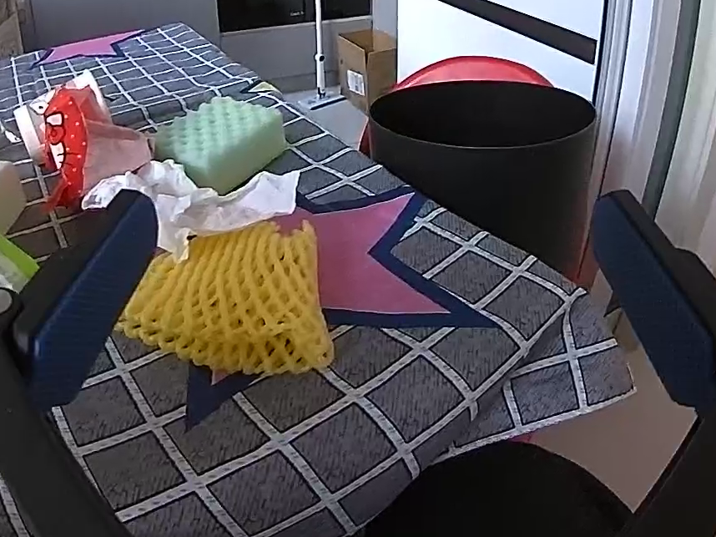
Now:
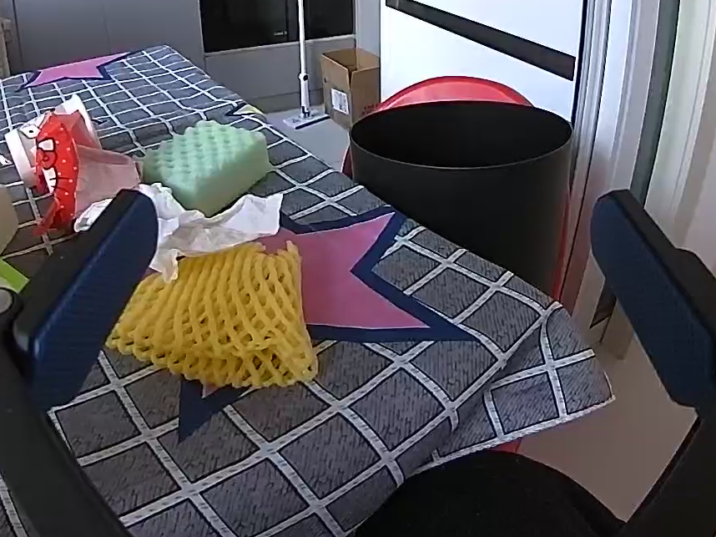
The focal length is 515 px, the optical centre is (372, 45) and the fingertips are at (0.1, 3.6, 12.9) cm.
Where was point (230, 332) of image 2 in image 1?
[243, 315]
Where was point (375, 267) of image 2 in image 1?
[394, 249]
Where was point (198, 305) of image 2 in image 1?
[209, 286]
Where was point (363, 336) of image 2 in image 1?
[381, 322]
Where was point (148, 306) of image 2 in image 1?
[157, 287]
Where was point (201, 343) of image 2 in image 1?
[211, 327]
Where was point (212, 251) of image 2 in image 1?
[225, 231]
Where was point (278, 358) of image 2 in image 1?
[292, 344]
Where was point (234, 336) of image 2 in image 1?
[246, 320]
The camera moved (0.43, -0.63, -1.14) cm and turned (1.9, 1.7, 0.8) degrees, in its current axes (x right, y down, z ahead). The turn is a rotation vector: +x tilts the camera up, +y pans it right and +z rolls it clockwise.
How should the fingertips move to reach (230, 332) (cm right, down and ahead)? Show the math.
Same point in image 1: (243, 315)
Lens distortion: too large to triangulate
Depth by eye ~ 21.8 cm
Right of the camera ~ -7.0 cm
Down from the camera ~ 14.1 cm
Offset = (right, down, depth) - fingertips = (-7.0, 14.1, 21.8) - (0.1, 3.6, 12.9) = (-7.1, 10.5, 8.9) cm
Is that point where the fingertips would close? no
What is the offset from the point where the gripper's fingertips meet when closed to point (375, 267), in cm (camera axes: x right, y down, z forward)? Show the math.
Same point in image 1: (394, 249)
Lens distortion: too large to triangulate
Depth by eye ~ 31.7 cm
Right of the camera ~ 0.2 cm
Down from the camera ~ 14.6 cm
Offset = (right, down, depth) - fingertips = (0.2, 14.6, 31.7) - (0.1, 3.6, 12.9) = (0.1, 11.0, 18.8) cm
Is that point where the fingertips would close? no
